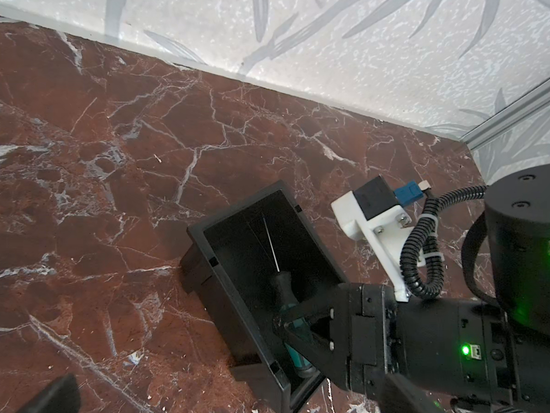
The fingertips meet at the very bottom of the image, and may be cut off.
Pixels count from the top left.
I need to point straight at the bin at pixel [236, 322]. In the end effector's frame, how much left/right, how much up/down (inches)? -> right by 0.3 inches / down by 4.1 inches
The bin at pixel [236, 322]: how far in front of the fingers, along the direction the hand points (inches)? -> 5.4 inches
